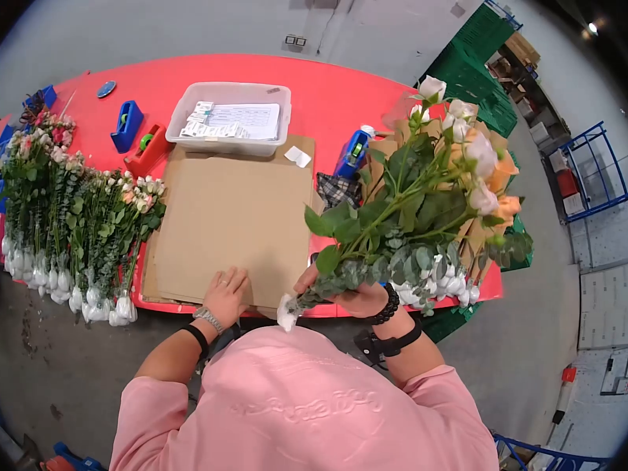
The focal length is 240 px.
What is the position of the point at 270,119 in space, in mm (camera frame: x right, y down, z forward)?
(-161, -431, 815)

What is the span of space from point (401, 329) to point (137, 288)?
2.519ft

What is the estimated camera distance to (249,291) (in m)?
0.598

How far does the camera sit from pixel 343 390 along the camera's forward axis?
253mm

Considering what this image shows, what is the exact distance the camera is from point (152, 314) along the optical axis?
1.207m

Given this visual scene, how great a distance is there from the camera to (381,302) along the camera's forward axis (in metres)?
0.352

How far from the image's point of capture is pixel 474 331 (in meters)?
1.741

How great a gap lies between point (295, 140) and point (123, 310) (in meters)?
0.832

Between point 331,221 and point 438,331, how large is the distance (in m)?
1.671

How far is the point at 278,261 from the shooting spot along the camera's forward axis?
2.176 feet

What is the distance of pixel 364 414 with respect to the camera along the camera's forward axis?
212mm

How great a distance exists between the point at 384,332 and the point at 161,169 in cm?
88.1

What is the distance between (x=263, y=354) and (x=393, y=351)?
0.224 meters

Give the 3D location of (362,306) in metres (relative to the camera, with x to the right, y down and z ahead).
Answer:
(0.072, 0.105, 0.343)

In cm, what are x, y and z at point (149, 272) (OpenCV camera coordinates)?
(-51.7, 11.0, 62.9)

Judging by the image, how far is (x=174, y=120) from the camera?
0.656 metres

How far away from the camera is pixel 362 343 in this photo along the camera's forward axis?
41.5cm

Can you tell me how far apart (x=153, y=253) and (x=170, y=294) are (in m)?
0.143
